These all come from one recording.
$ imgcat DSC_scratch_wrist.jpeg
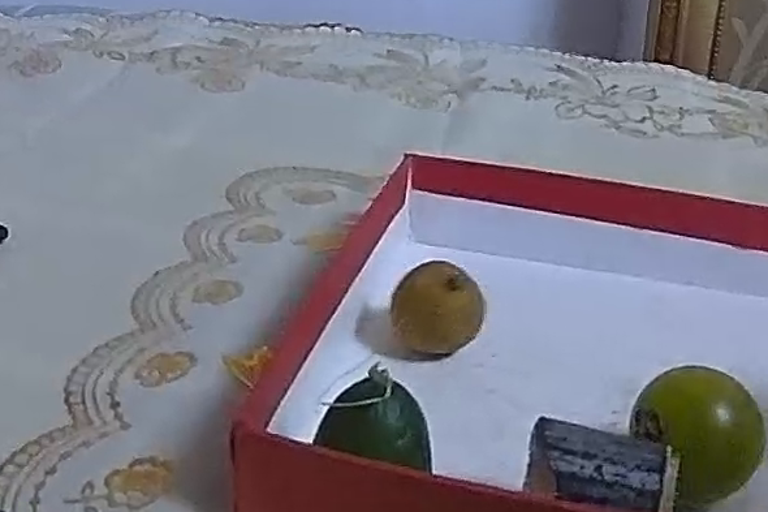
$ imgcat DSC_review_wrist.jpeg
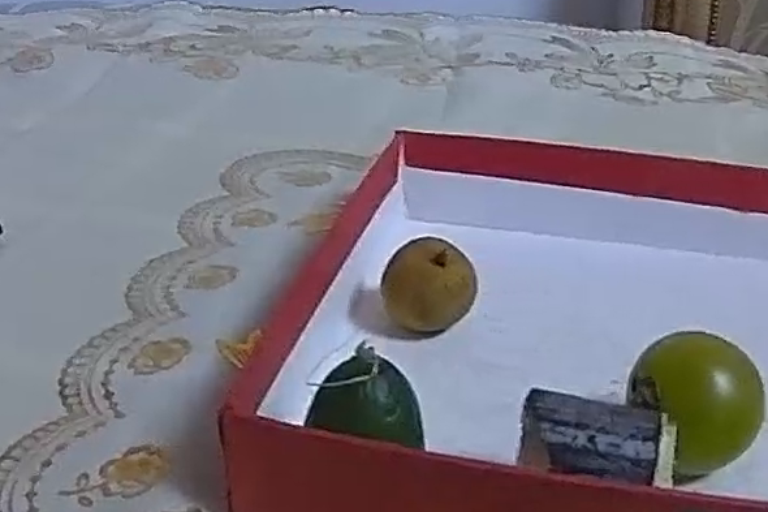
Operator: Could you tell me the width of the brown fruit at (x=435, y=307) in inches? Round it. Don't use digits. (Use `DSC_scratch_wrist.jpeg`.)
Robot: one inch
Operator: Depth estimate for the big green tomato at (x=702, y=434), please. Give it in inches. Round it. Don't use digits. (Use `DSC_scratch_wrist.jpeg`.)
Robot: nine inches
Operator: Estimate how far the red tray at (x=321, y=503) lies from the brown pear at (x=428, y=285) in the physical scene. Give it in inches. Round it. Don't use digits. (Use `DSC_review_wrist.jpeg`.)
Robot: four inches
